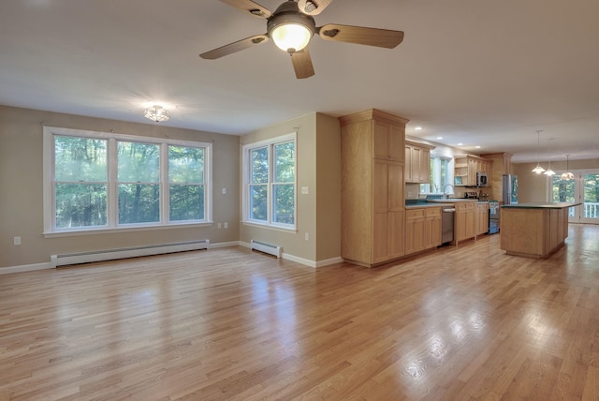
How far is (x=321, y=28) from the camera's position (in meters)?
1.63

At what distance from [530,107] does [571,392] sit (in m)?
3.86

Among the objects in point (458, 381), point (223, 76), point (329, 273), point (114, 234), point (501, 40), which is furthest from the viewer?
point (114, 234)

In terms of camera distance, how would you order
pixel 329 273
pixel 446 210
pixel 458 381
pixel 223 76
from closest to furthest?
pixel 458 381 → pixel 223 76 → pixel 329 273 → pixel 446 210

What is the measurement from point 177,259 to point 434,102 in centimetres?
476

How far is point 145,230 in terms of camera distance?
5.38 m

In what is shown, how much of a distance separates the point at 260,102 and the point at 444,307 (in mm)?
3343

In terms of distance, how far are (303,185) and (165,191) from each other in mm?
2773

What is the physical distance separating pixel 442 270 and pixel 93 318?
4442 mm

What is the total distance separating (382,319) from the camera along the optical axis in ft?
8.94

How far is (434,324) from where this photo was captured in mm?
2600

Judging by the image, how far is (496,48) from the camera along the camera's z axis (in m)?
2.45

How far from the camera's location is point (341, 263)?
15.9 ft

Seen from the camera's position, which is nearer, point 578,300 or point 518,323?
point 518,323

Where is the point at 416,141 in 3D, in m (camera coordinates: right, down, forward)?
(2.53, -1.27, 6.30)

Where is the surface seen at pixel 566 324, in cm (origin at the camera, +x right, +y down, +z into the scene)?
(238, 110, 258)

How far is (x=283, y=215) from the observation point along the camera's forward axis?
18.0 ft

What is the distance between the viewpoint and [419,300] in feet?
10.5

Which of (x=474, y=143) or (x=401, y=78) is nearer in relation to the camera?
(x=401, y=78)

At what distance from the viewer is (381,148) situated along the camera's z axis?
4.65 meters

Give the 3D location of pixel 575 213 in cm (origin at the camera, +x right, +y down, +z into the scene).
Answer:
(1024, 47, 1077)

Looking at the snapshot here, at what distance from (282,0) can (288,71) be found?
3.53 ft

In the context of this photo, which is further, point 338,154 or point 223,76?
point 338,154
